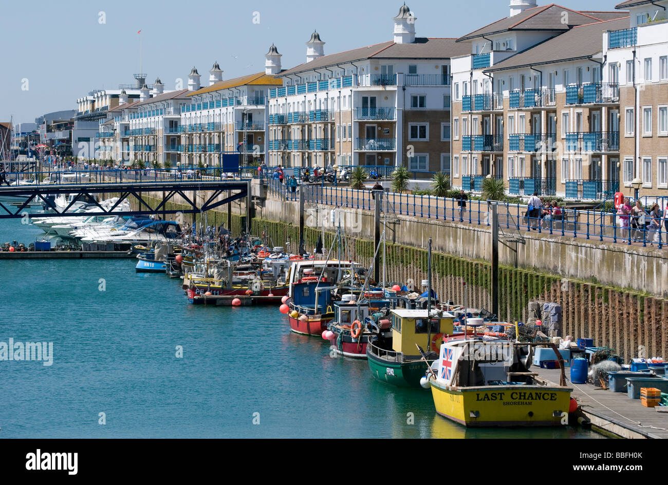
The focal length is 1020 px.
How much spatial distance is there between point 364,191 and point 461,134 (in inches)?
577

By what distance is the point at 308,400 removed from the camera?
111 ft

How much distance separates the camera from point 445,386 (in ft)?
96.0

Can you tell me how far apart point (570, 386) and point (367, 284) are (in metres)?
16.3

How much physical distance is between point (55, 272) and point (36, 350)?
31.5 meters

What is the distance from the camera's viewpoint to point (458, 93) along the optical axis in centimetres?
7925

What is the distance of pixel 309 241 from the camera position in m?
70.2

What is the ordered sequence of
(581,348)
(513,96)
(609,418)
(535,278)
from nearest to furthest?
(609,418), (581,348), (535,278), (513,96)

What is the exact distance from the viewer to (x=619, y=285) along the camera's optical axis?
116 ft

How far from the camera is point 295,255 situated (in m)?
64.6

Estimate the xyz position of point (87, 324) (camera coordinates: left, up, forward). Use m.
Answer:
(12.36, -4.11, 51.19)

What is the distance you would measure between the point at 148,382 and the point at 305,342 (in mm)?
9611

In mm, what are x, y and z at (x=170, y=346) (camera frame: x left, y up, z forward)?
(7215, -4564, 45000)

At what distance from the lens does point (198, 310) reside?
5550cm

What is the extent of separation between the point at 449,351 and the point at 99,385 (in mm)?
13956

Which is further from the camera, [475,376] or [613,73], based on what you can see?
[613,73]

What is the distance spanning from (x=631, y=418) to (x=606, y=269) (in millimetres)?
10618

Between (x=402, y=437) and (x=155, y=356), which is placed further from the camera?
(x=155, y=356)

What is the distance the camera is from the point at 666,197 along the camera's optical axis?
1741 inches

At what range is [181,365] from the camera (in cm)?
4062

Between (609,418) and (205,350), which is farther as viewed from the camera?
(205,350)

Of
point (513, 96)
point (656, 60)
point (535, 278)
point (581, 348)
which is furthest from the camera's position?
point (513, 96)
